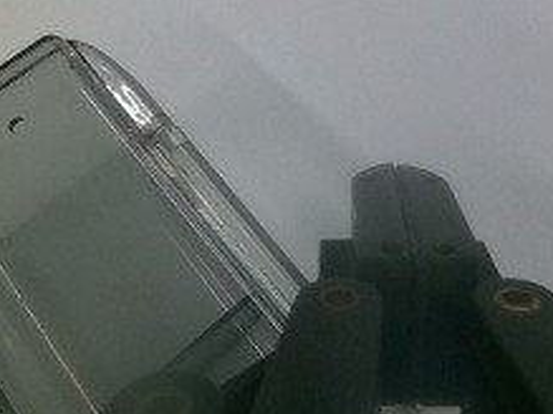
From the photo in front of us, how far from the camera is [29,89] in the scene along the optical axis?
15.6cm

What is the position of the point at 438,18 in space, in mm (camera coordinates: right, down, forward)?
(48, -56, 155)

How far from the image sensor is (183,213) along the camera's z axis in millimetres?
138

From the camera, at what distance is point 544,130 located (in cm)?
14.1

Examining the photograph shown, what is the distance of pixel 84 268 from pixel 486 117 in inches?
4.31

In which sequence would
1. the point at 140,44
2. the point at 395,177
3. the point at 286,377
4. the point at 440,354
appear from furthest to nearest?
1. the point at 140,44
2. the point at 395,177
3. the point at 440,354
4. the point at 286,377

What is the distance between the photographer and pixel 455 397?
0.079 meters

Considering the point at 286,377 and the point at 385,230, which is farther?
the point at 385,230

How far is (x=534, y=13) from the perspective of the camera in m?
0.151

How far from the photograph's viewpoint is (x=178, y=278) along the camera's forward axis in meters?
0.131

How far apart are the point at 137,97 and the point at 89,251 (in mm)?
46

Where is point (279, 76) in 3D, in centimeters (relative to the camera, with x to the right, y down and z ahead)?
(0.1, -3.7, 15.7)

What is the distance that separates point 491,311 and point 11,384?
4.10 inches

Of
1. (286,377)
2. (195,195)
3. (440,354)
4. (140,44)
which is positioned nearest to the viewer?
(286,377)

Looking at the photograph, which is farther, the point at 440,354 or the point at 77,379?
the point at 77,379

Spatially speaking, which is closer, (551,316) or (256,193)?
(551,316)

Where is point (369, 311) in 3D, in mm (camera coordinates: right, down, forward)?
(12, 13, 69)

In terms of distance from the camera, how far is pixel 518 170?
14.0 cm

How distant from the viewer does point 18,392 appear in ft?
0.410

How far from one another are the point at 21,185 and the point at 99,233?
0.025 m

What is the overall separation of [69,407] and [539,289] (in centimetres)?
9.8

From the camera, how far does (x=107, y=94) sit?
0.155 m

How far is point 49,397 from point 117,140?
0.063 meters
